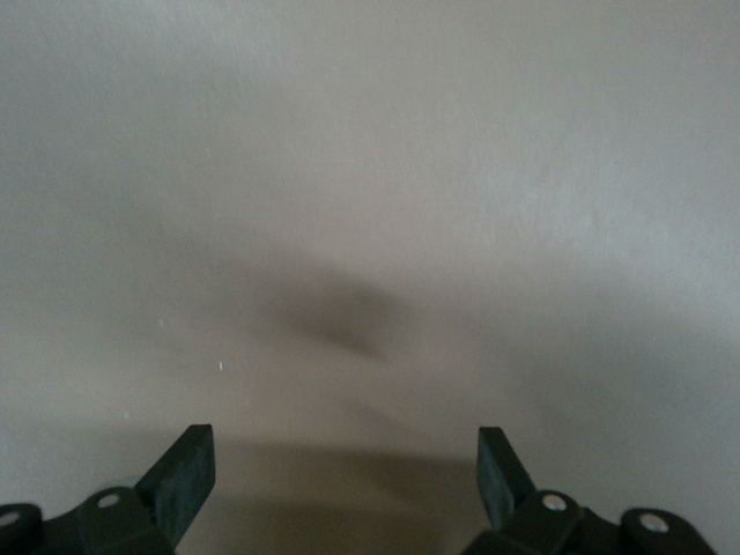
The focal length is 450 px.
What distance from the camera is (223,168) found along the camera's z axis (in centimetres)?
19.9

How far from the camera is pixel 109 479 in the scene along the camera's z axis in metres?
0.24

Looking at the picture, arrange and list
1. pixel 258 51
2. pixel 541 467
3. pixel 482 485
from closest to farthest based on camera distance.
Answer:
pixel 482 485, pixel 258 51, pixel 541 467

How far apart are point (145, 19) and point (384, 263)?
0.470 feet

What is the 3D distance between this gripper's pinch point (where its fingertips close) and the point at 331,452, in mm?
83

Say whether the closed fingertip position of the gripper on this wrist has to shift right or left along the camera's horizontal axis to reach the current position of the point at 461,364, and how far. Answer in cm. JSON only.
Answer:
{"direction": "right", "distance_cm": 5.5}

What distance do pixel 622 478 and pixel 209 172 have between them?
271 millimetres

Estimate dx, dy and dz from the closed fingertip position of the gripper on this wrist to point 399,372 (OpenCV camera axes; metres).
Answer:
(0.023, -0.016, 0.065)

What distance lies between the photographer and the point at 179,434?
0.774 ft

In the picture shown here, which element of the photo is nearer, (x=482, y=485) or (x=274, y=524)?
(x=482, y=485)

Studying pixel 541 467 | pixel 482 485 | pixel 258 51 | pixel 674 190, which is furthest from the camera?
pixel 541 467

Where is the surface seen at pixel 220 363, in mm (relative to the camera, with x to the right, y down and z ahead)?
(-77, 41, 225)

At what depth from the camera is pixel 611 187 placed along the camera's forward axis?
0.21 m

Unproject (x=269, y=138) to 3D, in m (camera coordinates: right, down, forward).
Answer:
(-0.046, -0.063, 0.196)

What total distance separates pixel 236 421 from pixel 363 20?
200 millimetres

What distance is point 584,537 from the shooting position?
0.324ft

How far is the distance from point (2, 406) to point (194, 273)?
127 millimetres

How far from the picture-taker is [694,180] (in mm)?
206

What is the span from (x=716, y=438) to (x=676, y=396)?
0.124ft

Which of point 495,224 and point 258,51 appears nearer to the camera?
point 258,51

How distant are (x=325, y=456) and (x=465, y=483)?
0.262 feet

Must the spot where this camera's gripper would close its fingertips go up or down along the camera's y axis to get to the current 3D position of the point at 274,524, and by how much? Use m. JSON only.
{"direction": "down", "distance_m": 0.076}

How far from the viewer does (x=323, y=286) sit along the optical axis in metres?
0.21

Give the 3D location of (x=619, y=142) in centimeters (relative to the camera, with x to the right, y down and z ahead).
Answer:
(11.0, -6.3, 20.0)

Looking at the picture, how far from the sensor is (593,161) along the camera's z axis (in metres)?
0.20

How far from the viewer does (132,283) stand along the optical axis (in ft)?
0.70

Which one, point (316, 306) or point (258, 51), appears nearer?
point (258, 51)
